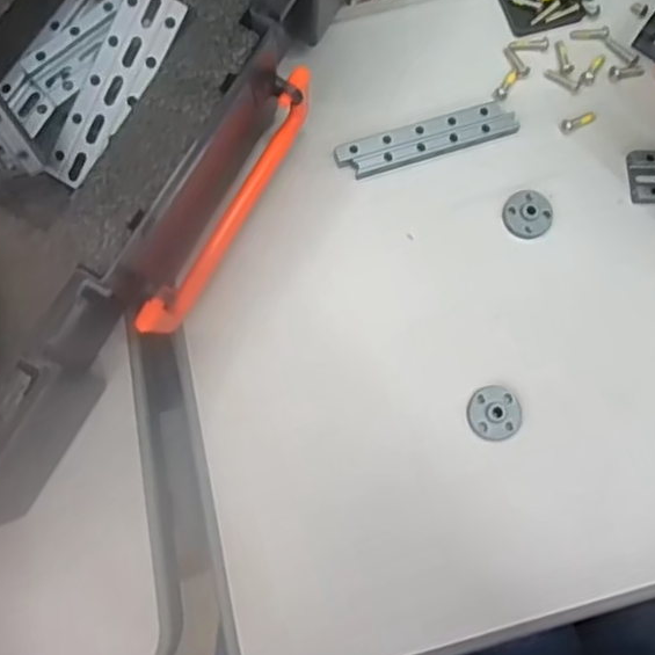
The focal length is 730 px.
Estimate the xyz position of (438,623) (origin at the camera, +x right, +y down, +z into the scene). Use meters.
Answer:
(0.045, 0.115, 0.305)

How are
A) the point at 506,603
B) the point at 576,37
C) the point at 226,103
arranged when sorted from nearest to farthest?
the point at 226,103 < the point at 506,603 < the point at 576,37

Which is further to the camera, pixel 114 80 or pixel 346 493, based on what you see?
pixel 346 493

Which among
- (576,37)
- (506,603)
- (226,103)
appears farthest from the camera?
(576,37)

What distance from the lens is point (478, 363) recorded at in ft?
1.03

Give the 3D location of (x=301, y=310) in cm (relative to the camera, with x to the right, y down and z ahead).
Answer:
(-1.1, -0.8, 32.1)

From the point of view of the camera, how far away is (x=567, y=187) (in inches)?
12.77

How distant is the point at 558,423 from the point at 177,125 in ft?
0.64

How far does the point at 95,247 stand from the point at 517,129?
0.640 ft

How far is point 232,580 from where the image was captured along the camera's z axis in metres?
0.30

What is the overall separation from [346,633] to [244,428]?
0.290ft

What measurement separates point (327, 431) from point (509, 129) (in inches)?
6.26

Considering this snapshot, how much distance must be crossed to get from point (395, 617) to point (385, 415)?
0.08m

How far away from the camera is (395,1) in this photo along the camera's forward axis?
333 millimetres

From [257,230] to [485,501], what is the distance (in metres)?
0.15

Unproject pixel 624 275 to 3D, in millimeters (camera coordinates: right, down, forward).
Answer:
(133, -24, 320)

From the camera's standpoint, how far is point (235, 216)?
1.001 feet

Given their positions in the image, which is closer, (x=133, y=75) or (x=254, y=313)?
(x=133, y=75)

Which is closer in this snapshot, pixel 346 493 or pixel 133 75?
pixel 133 75

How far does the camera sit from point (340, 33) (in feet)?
1.08

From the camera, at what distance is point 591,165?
0.33m

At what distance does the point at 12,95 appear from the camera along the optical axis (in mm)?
273

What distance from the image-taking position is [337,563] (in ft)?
1.02
